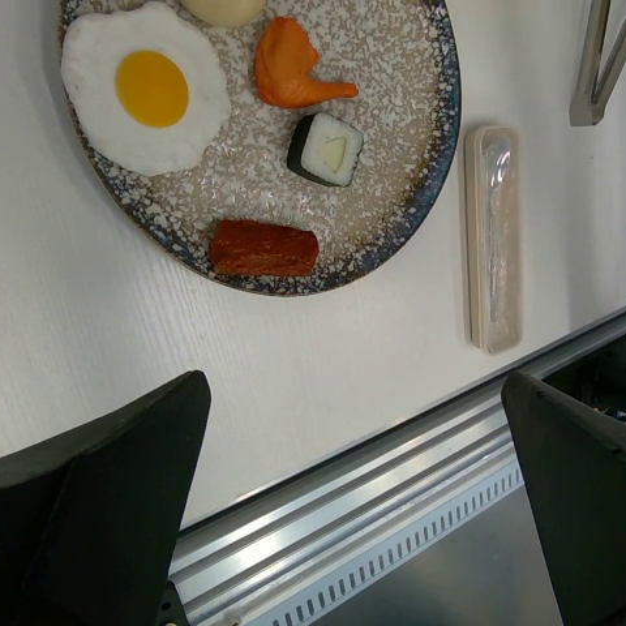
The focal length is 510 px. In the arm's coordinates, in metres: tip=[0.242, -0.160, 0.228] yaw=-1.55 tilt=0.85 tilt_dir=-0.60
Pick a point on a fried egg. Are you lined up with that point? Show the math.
Fried egg: pixel (142, 71)
Where the gripper would land if lowered vertically: (175, 287)
Error right in the image ≈ -0.015 m
Error up in the image ≈ 0.122 m
Image right, in the arm's axes = (cos(yaw), sin(yaw)) = (cos(-1.55), sin(-1.55)) = (0.021, -1.000)
Image up, in the arm's axes = (-sin(yaw), cos(yaw)) = (1.000, 0.021)
Move = error right × image right + error up × image up = -0.015 × (0.021, -1.000) + 0.122 × (1.000, 0.021) = (0.122, 0.018) m
Target = tip + move = (0.242, -0.160) + (0.122, 0.018) = (0.364, -0.142) m
Length of the move = √(0.122² + 0.018²) = 0.123 m
Lined up (within 0.02 m)? 0.123 ≥ 0.02, so no
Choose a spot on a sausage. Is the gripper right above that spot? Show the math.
Sausage: pixel (247, 248)
Where the gripper would land if lowered vertically: (175, 287)
Error right in the image ≈ 0.040 m
Error up in the image ≈ 0.025 m
Image right, in the arm's axes = (cos(yaw), sin(yaw)) = (cos(-1.55), sin(-1.55)) = (0.021, -1.000)
Image up, in the arm's axes = (-sin(yaw), cos(yaw)) = (1.000, 0.021)
Move = error right × image right + error up × image up = 0.040 × (0.021, -1.000) + 0.025 × (1.000, 0.021) = (0.026, -0.039) m
Target = tip + move = (0.242, -0.160) + (0.026, -0.039) = (0.268, -0.199) m
Length of the move = √(0.026² + (-0.039)²) = 0.047 m
Lined up (within 0.02 m)? 0.047 ≥ 0.02, so no
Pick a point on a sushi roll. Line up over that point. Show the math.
Sushi roll: pixel (325, 149)
Where the gripper would land if lowered vertically: (175, 287)
Error right in the image ≈ 0.093 m
Error up in the image ≈ 0.088 m
Image right, in the arm's axes = (cos(yaw), sin(yaw)) = (cos(-1.55), sin(-1.55)) = (0.021, -1.000)
Image up, in the arm's axes = (-sin(yaw), cos(yaw)) = (1.000, 0.021)
Move = error right × image right + error up × image up = 0.093 × (0.021, -1.000) + 0.088 × (1.000, 0.021) = (0.090, -0.091) m
Target = tip + move = (0.242, -0.160) + (0.090, -0.091) = (0.332, -0.251) m
Length of the move = √(0.090² + (-0.091)²) = 0.128 m
Lined up before the move (within 0.02 m)? 0.128 ≥ 0.02, so no
